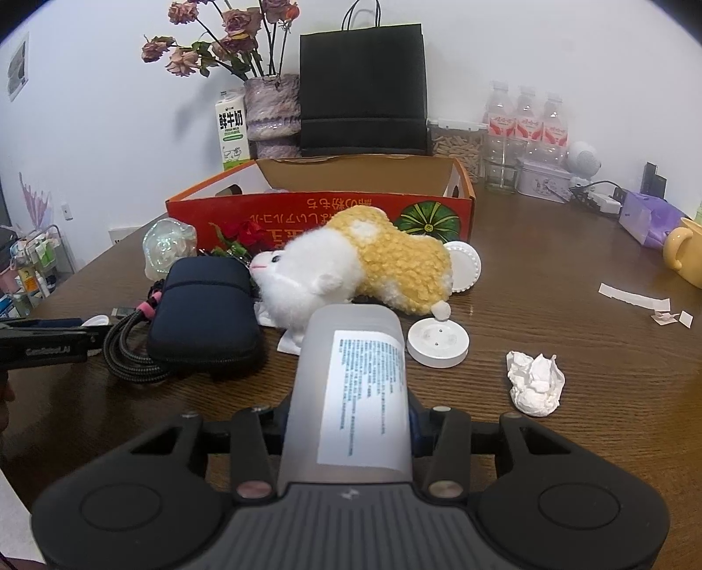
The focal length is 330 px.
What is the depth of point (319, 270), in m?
0.188
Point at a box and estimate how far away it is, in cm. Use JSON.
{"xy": [230, 108], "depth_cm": 61.0}
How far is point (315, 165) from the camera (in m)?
0.482
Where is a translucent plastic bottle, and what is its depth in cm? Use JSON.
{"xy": [347, 430], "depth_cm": 8.7}
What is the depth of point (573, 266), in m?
0.301
